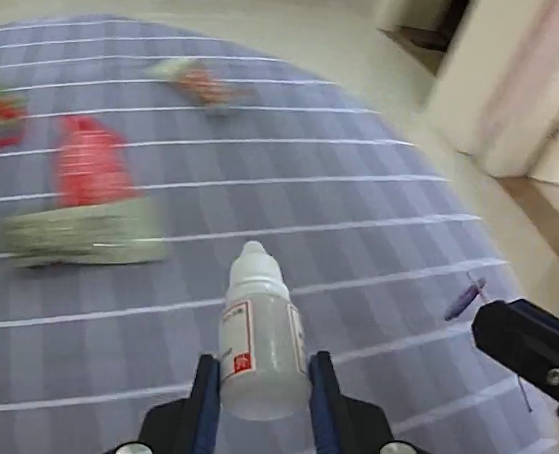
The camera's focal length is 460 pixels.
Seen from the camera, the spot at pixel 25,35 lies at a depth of 33.2 centimetres.
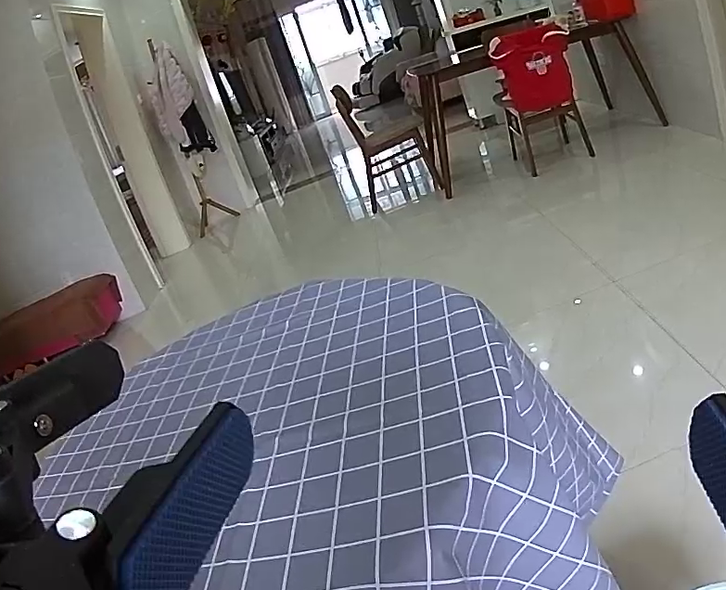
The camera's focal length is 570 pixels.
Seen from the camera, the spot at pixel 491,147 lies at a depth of 397.3 centimetres.
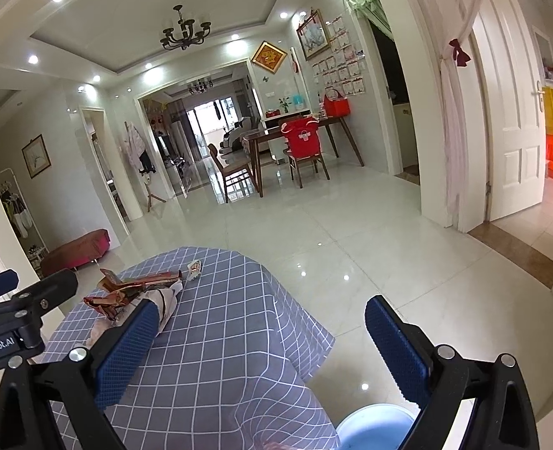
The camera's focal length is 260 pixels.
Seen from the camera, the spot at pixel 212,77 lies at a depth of 480.1 centimetres.
